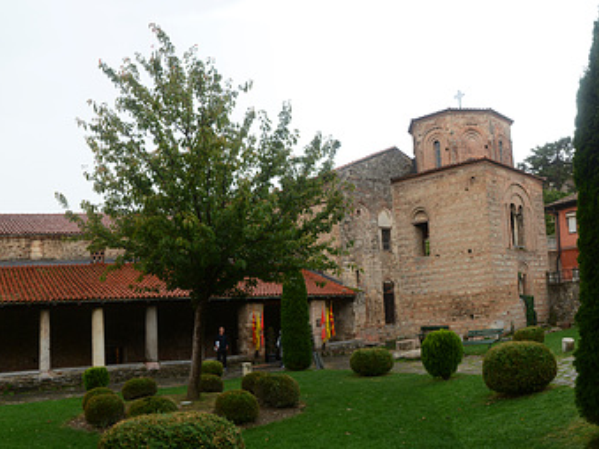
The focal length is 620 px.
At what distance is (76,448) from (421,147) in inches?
878

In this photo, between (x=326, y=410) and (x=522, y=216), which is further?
(x=522, y=216)

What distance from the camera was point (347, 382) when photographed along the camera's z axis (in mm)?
14498

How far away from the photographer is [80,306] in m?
19.4

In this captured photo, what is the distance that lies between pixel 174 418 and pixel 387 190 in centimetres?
2310

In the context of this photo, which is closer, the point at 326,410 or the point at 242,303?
the point at 326,410

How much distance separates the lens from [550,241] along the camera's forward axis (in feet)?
135

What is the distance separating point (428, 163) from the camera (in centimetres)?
2850

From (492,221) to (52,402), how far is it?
18.1 metres

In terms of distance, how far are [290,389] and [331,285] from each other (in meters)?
14.2

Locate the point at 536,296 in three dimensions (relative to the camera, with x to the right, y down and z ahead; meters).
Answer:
(10.48, 3.16, 26.92)

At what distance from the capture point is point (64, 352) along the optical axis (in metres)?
22.5

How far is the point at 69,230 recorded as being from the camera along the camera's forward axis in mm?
23786

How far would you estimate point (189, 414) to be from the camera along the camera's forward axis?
650 cm

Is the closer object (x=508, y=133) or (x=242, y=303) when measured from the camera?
(x=242, y=303)

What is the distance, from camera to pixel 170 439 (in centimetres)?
599

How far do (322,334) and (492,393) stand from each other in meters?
13.2

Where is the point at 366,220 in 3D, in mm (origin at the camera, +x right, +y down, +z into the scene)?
(3040, -201, 27597)

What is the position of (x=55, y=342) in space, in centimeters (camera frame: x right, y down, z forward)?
(-874, 422, 2238)

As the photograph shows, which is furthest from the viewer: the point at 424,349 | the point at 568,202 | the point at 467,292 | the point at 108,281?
the point at 568,202

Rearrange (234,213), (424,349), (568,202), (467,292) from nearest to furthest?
(234,213), (424,349), (467,292), (568,202)

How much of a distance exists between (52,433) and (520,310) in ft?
65.4

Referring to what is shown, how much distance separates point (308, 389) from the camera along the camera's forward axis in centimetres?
1371
